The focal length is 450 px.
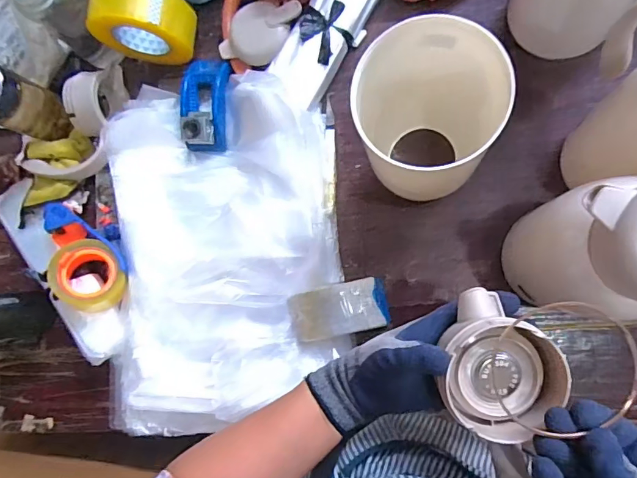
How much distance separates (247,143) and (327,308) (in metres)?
0.242

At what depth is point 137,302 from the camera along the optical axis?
61.8 centimetres

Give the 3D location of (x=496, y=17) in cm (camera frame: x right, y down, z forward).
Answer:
(23.9, -29.6, 62.2)

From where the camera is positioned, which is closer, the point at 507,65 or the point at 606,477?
the point at 606,477

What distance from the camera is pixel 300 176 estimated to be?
1.905ft

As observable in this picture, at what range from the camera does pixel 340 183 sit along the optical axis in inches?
24.43

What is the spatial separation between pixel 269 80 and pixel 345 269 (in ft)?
0.856

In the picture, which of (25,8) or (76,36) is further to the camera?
(76,36)

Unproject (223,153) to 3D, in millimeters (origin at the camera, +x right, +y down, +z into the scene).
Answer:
(-133, -118, 637)

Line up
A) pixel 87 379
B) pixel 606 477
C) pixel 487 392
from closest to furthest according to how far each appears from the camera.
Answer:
pixel 606 477
pixel 487 392
pixel 87 379

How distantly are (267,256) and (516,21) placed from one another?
43.0 cm

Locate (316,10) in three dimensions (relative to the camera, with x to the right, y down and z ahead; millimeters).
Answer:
(-3, -298, 609)

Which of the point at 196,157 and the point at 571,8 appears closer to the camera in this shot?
the point at 571,8

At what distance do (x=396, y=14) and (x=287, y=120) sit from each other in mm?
224

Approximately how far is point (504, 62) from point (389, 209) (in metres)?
0.267

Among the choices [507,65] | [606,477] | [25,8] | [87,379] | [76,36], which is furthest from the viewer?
[87,379]

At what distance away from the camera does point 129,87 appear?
0.670 metres

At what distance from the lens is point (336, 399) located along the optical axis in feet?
1.259

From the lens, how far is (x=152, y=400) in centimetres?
61.0

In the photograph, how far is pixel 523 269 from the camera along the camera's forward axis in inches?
21.59

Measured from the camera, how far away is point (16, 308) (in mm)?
612

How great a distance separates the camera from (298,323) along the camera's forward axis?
0.582 m

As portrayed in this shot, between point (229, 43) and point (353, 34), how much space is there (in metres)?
0.170
